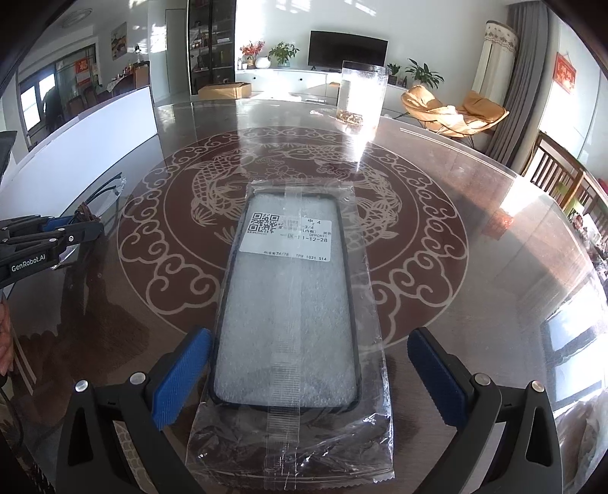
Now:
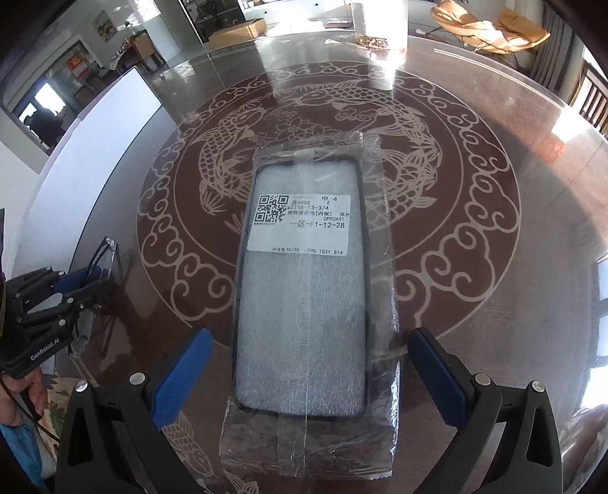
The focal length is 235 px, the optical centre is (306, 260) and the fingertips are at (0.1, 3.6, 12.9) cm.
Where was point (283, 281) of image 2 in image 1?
[273, 277]
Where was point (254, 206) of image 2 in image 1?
[247, 219]
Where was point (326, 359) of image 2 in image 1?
[316, 346]
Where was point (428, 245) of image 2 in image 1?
[394, 264]
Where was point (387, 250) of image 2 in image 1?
[362, 265]
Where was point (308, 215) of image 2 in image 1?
[296, 231]
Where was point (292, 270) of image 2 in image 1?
[282, 269]
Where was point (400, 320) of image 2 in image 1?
[377, 318]
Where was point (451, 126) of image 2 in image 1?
[409, 185]
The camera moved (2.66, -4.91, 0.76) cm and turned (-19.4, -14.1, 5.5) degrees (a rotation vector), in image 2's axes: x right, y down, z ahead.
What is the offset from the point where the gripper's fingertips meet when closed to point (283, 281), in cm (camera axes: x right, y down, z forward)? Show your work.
In image 1: (273, 277)
Lens distortion: small
Corrected for the turn = (273, 277) rotated by (19.4, 14.1, -5.5) degrees = (329, 196)
Shift in y = 196 − 281 = -85 px
Pixels from centre = 196 − 260 = -64 px
Depth = (focal length × move down − pixels from centre × move ahead) / shift = (235 × (-4.91) − (-64) × 0.76) / (-85) = (-1153.85 − (-48.64)) / (-85) = -1105.21 / (-85) = 13.0 cm
Right of the camera = (x − centre x) × depth / focal length = (283 − 306) × 13.0 / 235 = -1.3 cm
Down from the camera = (y − centre y) × depth / focal length = (281 − 260) × 13.0 / 235 = 1.2 cm
Offset = (right, down, depth) − fingertips = (-1.3, 1.2, 13.0) − (0.1, 3.6, 12.9) = (-1.4, -2.4, 0.1) cm
Would closing now pinch that exact spot? no
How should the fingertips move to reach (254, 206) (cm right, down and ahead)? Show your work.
In image 1: (247, 219)
Lens distortion: small
Corrected for the turn = (247, 219) rotated by (19.4, 14.1, -5.5) degrees = (295, 135)
Shift in y = 135 − 206 = -71 px
Pixels from centre = 135 − 260 = -125 px
Depth = (focal length × move down − pixels from centre × move ahead) / shift = (235 × (-4.91) − (-125) × 0.76) / (-71) = (-1153.85 − (-95)) / (-71) = -1058.85 / (-71) = 14.9 cm
Right of the camera ≈ -3.5 cm
Down from the camera ≈ -3.6 cm
Offset = (right, down, depth) − fingertips = (-3.5, -3.6, 14.9) − (0.1, 3.6, 12.9) = (-3.6, -7.2, 2.0) cm
Would closing now pinch that exact spot? no
